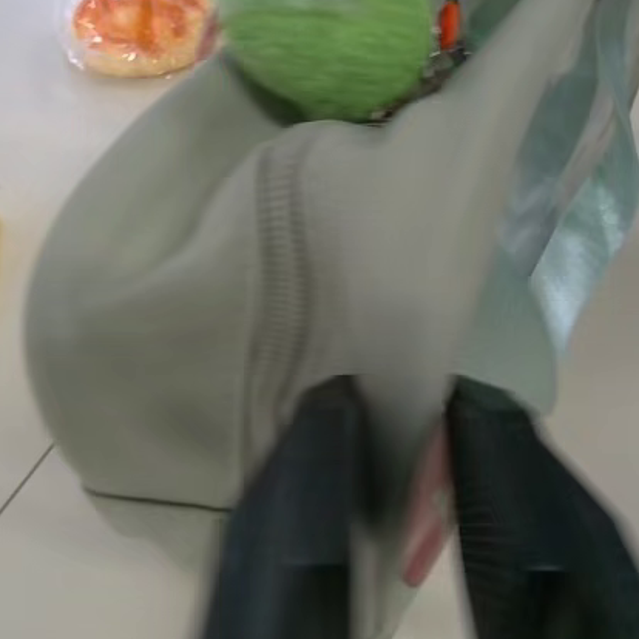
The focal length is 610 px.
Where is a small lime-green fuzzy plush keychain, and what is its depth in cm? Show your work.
Pixel: (340, 48)
Edges: (229, 50), (431, 50)
Span in the image = 431 - 229 = 202 px
Real span ≈ 4.3 cm
Depth = focal length × real span / span in the image = 610 × 4.3 / 202 = 13.0 cm
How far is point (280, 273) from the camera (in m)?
0.105
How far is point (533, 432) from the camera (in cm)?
7.6
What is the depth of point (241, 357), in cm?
11.3
